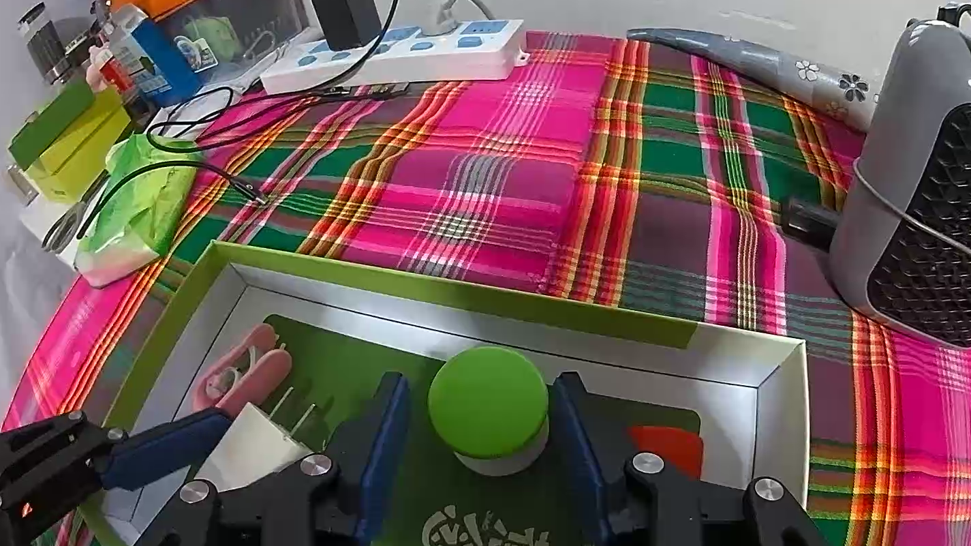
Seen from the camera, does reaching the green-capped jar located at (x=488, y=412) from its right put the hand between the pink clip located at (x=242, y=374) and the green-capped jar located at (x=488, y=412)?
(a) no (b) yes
(a) no
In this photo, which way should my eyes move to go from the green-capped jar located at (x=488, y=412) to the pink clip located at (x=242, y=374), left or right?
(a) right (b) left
(b) left
